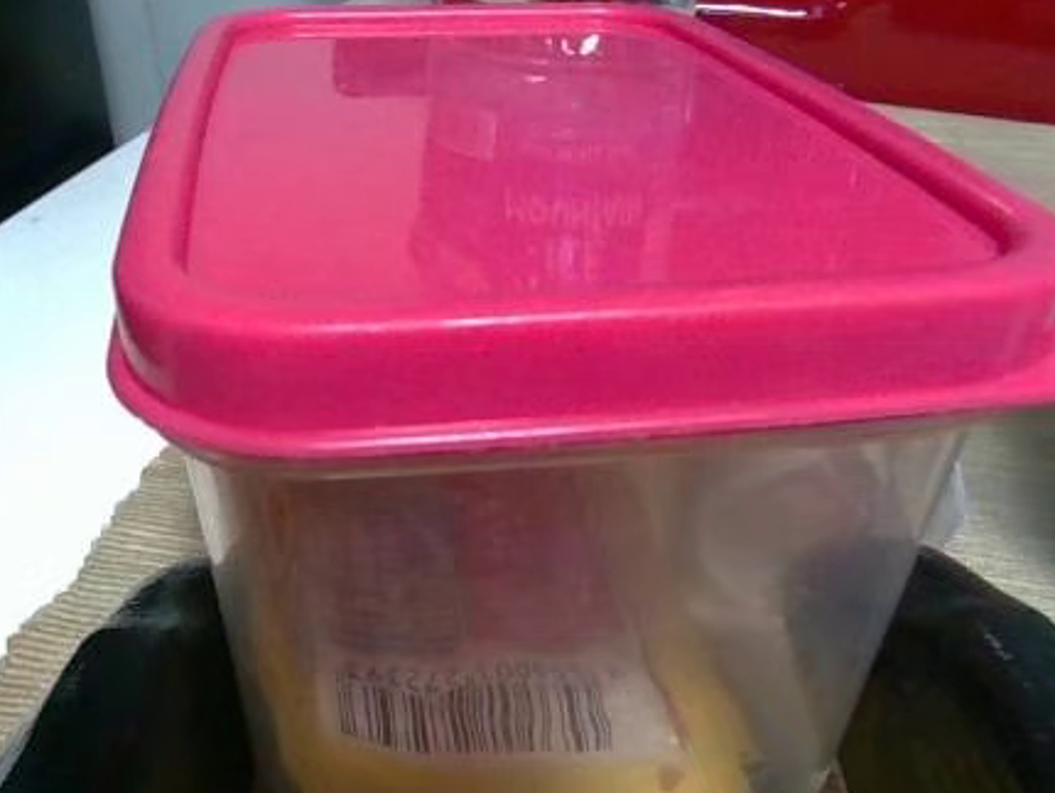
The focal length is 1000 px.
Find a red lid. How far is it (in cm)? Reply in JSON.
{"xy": [668, 303], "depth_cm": 5.5}
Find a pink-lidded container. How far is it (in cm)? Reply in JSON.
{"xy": [565, 342], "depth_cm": 5.4}
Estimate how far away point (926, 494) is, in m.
0.069
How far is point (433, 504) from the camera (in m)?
0.064
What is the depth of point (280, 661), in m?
0.071
